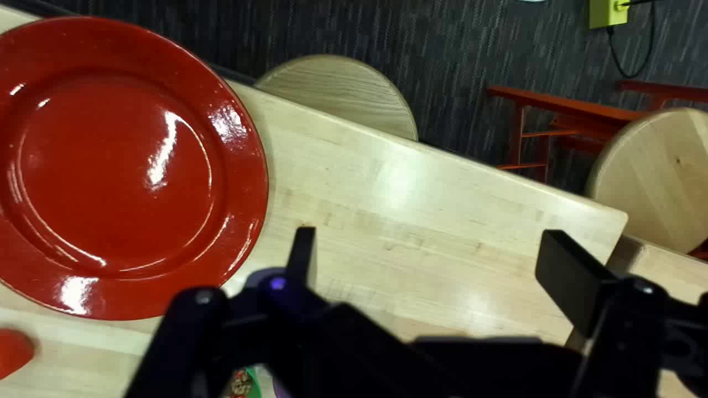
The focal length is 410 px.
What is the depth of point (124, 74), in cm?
33.9
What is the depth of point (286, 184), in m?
0.388
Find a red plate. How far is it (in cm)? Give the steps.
Pixel: (134, 191)
Opposite edges: (133, 25), (133, 318)
Size in pixels = 318 - 25 = 293 px
True size ≈ 25.4 cm
Depth = focal length · true size / size in pixels = 410 · 25.4 / 293 = 35.5 cm
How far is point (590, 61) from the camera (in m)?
1.532
